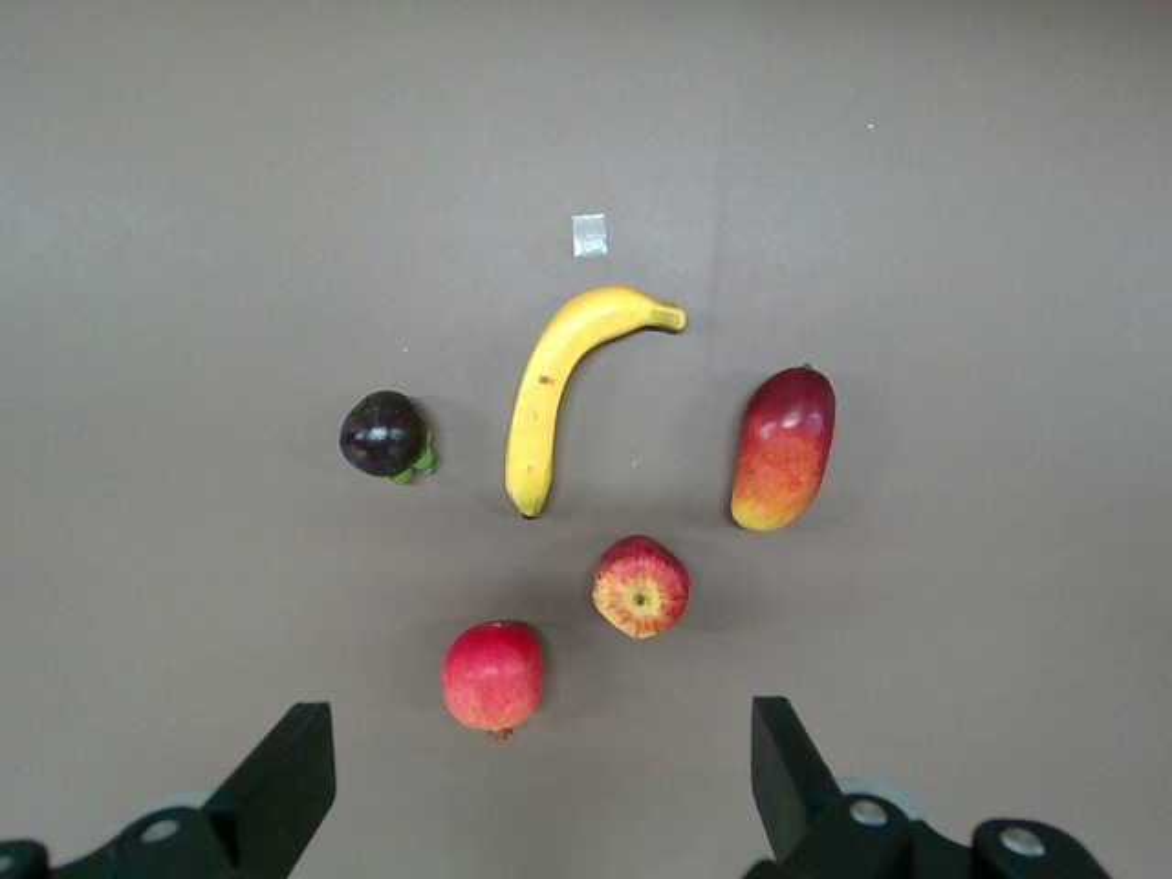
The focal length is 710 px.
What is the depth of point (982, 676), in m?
0.560
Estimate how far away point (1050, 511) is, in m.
0.537
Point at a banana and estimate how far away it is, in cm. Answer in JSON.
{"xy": [599, 315], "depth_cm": 49.7}
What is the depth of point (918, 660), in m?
0.560
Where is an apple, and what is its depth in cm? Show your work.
Pixel: (641, 581)
Edge pixels: (601, 561), (682, 615)
Apparent size = sqrt((682 - 601)^2 + (615 - 561)^2) = 97 px
Physical size ≈ 6.9 cm
Depth = focal length * physical size / apparent size = 710 * 6.9 / 97 = 50.5 cm
